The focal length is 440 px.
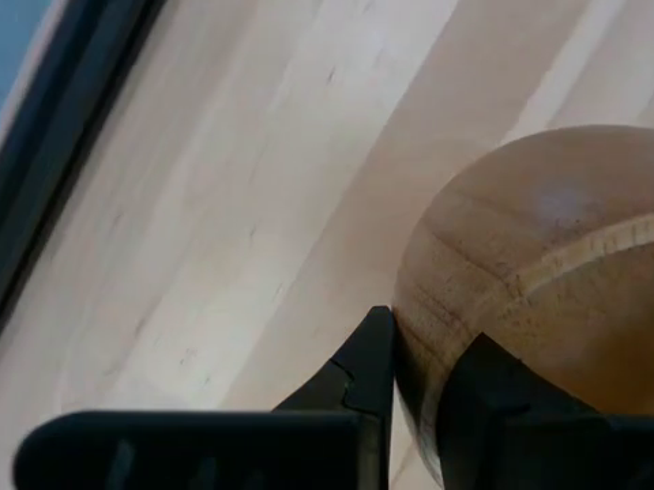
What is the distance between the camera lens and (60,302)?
8.11 inches

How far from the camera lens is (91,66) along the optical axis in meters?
0.177

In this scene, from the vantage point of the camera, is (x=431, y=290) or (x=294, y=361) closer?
(x=431, y=290)

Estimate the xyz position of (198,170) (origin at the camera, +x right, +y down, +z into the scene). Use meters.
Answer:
(-0.054, -0.032, 0.194)

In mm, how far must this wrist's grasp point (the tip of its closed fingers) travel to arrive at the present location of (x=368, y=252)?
91

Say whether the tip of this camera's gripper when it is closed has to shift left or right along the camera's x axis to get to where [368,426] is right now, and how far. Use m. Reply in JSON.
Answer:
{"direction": "left", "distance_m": 0.017}

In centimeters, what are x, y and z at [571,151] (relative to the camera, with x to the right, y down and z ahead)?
(4.9, -1.9, 8.4)

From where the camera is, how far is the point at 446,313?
0.257ft

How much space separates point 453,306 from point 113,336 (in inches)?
7.06

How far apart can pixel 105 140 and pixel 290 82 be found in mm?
81

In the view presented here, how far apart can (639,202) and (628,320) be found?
0.222 feet

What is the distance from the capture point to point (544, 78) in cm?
18.1

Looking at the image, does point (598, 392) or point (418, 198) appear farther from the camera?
point (418, 198)

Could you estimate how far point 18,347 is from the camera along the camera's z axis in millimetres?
210

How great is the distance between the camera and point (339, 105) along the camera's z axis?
18.7 cm

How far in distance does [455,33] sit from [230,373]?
0.181m

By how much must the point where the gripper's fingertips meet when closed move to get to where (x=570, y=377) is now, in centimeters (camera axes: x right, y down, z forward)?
(4.9, 1.8, 1.2)

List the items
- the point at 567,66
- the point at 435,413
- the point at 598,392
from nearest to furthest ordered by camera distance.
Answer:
1. the point at 435,413
2. the point at 598,392
3. the point at 567,66

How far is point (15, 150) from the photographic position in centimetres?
18.0

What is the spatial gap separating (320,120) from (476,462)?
0.154 meters

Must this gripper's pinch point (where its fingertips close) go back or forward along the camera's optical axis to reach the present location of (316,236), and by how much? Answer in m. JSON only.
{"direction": "forward", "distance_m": 0.089}

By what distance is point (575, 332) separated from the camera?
0.121 m

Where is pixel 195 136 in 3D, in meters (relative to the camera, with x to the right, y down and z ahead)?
(-0.055, -0.045, 0.191)

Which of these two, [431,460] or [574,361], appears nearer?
[431,460]

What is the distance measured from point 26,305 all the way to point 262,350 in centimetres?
10.5

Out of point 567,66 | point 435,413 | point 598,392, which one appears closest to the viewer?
point 435,413

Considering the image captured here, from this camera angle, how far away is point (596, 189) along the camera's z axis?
7.2cm
